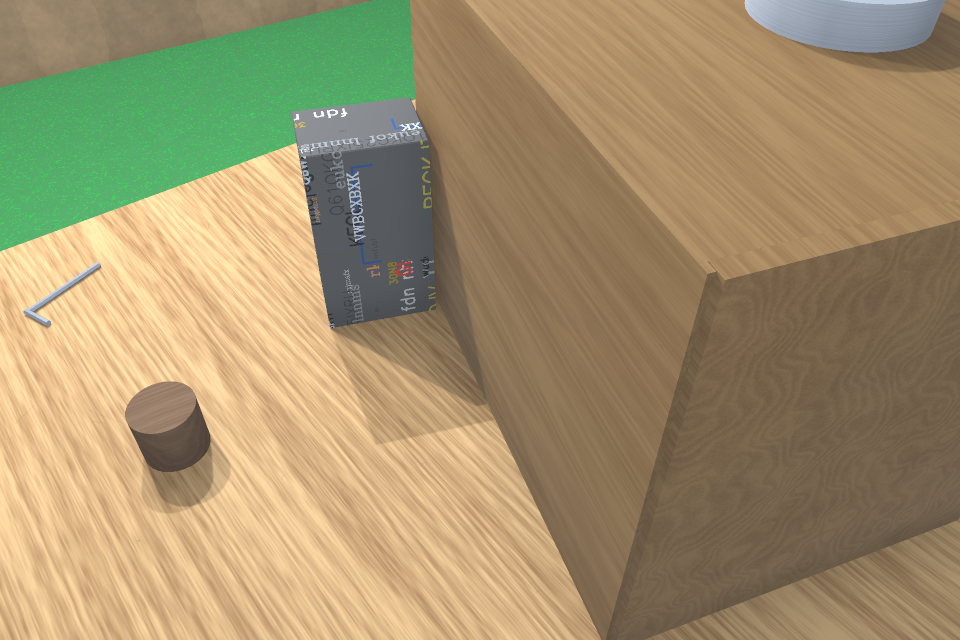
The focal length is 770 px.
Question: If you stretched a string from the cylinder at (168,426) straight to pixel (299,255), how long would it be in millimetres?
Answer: 247

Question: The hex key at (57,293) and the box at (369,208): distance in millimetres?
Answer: 312

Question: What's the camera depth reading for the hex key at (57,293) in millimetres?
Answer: 685

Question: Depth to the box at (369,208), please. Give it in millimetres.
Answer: 588

